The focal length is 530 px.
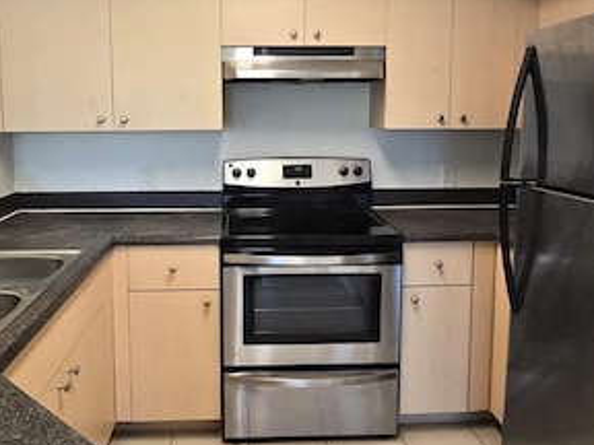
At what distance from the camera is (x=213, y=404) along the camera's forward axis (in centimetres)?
240

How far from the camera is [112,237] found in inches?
86.2

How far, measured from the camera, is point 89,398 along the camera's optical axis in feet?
6.42

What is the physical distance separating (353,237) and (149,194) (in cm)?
113

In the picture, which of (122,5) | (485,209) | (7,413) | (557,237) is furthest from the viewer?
(485,209)

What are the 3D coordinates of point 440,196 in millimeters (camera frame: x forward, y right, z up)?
(2915, 751, 156)

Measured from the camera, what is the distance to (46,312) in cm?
139

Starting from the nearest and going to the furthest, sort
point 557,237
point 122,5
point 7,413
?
point 7,413
point 557,237
point 122,5

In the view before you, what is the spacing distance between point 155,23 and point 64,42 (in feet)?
1.38

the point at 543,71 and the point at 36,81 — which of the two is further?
the point at 36,81

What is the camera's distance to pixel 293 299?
2.31 metres

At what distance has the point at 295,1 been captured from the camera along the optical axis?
7.79 ft

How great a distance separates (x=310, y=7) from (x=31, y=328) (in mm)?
1810

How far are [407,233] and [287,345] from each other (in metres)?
0.70

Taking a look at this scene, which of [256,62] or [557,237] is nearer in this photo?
[557,237]

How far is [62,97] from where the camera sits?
92.3 inches

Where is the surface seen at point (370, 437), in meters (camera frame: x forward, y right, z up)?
(2.47, 0.31, -0.93)

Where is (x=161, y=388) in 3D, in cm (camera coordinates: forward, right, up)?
(237, -60, -71)

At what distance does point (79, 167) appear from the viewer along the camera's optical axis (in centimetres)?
268

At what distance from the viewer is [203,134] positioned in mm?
2724

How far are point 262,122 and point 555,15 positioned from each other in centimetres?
143

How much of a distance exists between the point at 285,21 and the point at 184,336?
4.87ft

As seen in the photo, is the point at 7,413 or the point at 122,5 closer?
the point at 7,413
